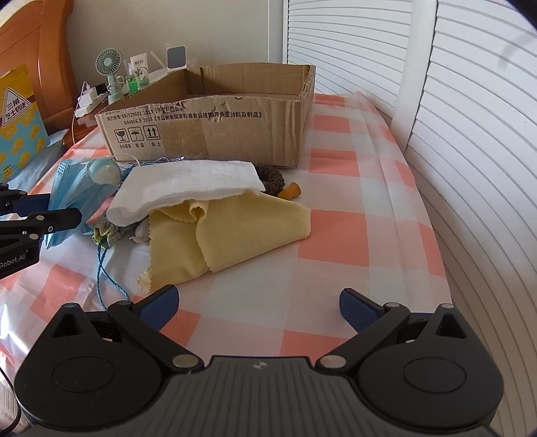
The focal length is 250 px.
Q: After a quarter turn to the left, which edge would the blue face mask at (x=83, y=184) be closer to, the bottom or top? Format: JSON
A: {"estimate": "bottom"}
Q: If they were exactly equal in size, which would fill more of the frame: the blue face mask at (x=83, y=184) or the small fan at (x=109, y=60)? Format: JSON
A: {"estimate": "the blue face mask"}
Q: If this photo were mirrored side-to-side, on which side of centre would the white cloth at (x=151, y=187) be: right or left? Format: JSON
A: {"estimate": "right"}
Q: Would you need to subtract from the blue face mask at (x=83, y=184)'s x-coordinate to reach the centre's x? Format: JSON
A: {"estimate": "no"}
